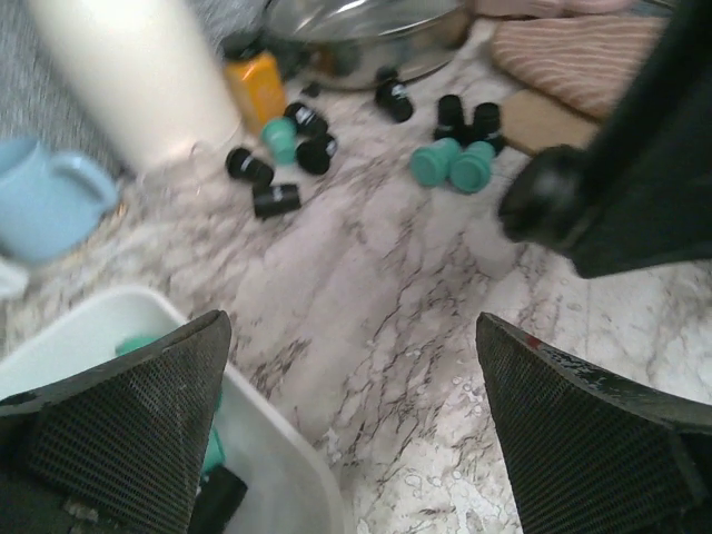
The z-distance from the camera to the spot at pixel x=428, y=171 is 15 inches.
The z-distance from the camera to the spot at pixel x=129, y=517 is 3 inches.
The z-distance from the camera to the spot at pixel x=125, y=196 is 18 inches.
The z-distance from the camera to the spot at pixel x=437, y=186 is 16 inches.
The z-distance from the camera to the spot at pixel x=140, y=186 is 16 inches.
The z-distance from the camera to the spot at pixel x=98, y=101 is 15 inches.
